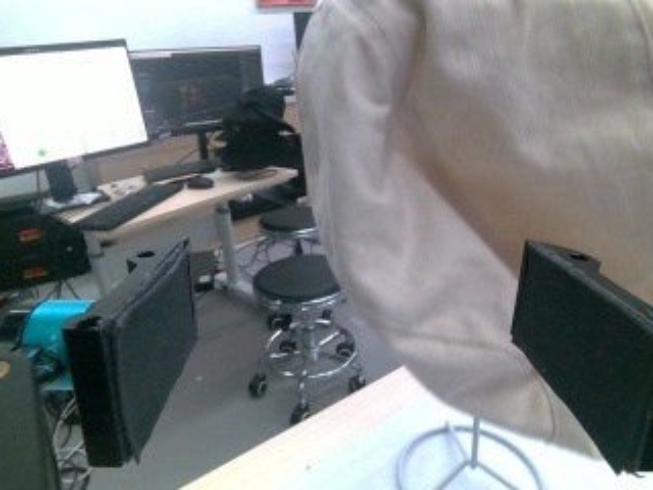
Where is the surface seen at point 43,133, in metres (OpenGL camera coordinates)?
(-0.901, 0.354, -1.374)

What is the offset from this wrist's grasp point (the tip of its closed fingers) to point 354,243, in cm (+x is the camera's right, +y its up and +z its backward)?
(0.6, 0.8, -7.5)

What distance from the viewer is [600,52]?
193 millimetres

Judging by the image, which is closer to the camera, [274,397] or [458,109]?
[458,109]

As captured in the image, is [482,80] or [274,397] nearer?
[482,80]

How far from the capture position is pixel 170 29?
2660mm

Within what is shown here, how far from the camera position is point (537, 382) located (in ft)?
0.649

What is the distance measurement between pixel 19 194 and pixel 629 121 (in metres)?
2.875

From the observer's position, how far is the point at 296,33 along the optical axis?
10.409 feet

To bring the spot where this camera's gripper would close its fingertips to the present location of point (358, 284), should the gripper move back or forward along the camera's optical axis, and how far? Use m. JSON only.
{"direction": "forward", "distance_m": 0.074}

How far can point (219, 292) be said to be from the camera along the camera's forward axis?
224.6 centimetres

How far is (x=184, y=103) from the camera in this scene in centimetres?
175.3

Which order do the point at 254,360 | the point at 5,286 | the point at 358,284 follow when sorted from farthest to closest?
the point at 5,286, the point at 254,360, the point at 358,284

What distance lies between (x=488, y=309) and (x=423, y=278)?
0.101ft

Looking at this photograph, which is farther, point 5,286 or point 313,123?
point 5,286

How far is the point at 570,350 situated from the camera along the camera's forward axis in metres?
0.088

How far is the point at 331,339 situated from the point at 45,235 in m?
1.727

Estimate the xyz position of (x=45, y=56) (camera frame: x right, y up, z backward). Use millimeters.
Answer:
(-868, 584, -1332)

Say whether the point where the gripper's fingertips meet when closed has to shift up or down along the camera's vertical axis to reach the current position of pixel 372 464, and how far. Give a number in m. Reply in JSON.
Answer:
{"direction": "down", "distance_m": 0.221}

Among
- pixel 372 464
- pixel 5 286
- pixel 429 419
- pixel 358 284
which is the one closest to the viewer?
pixel 358 284

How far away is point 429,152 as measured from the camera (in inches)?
8.04

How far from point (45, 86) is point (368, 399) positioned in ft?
4.592

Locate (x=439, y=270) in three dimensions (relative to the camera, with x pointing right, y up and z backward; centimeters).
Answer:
(4.9, -1.1, -19.4)

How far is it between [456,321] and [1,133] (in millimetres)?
1561

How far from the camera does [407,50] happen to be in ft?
0.632

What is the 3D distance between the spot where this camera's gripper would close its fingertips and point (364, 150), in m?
0.090

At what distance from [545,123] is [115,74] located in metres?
1.615
